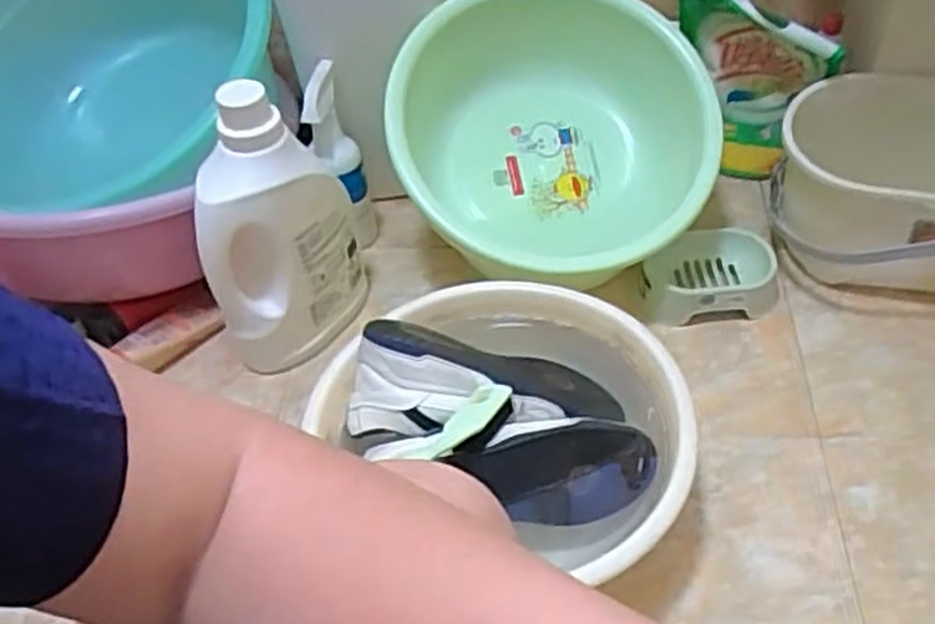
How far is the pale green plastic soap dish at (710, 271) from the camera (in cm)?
104.6
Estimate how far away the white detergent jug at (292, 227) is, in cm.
92.6
